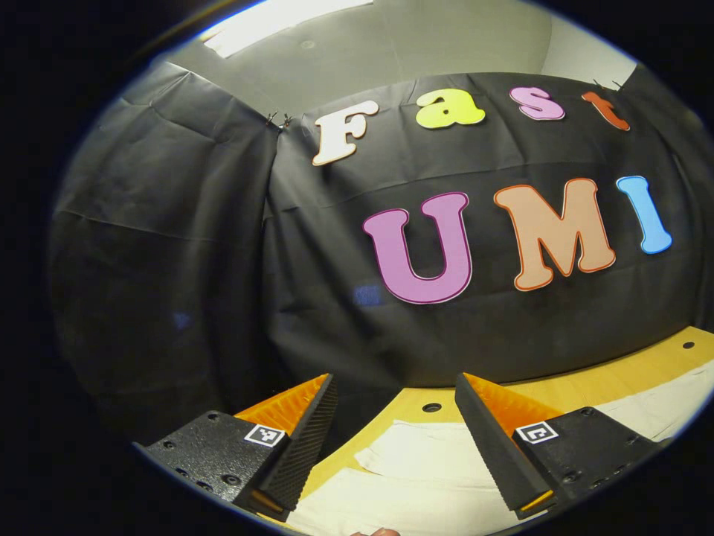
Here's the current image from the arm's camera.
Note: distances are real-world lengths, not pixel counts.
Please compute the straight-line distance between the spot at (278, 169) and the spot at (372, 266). around 61.4 centimetres
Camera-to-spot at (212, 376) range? around 56.6 centimetres
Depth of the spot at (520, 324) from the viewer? around 49.8 centimetres
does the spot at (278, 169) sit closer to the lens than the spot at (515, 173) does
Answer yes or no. no
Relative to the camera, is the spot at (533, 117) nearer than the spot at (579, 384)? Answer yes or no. no
